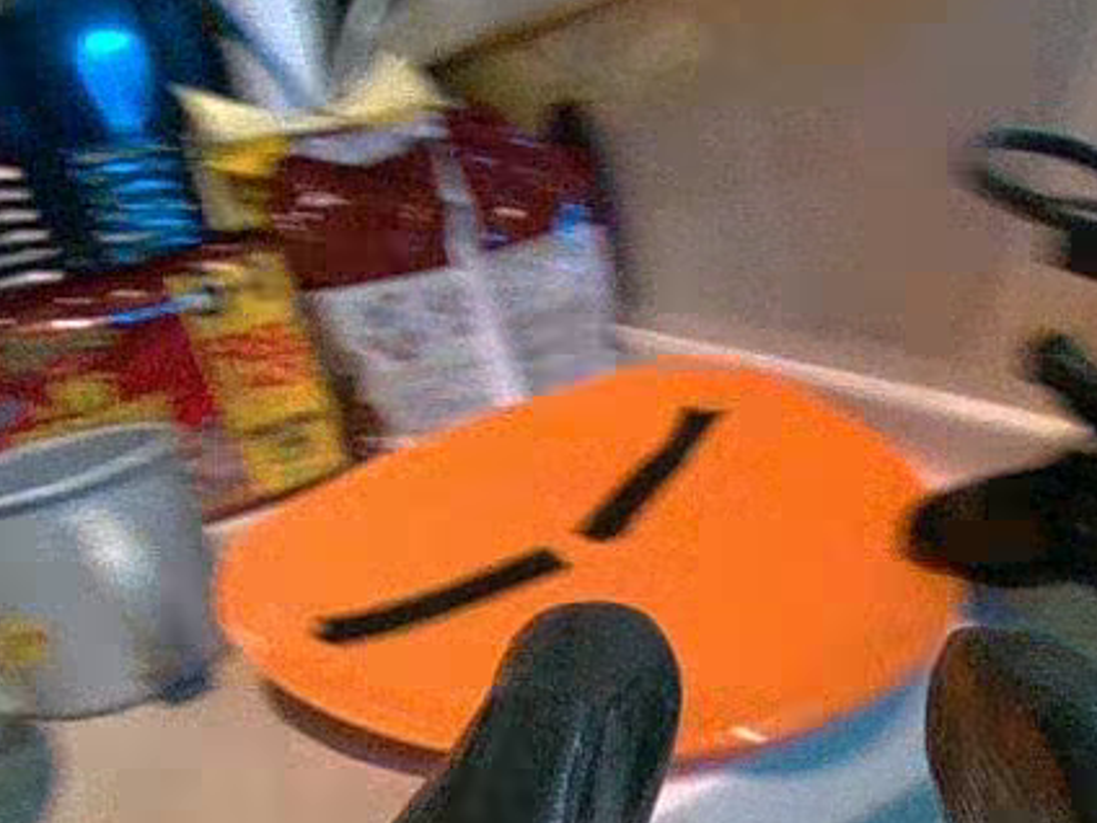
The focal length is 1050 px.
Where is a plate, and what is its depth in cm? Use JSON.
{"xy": [712, 498], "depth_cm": 37.0}
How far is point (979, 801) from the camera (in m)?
0.089
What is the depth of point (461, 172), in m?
0.527
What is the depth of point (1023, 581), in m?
0.287
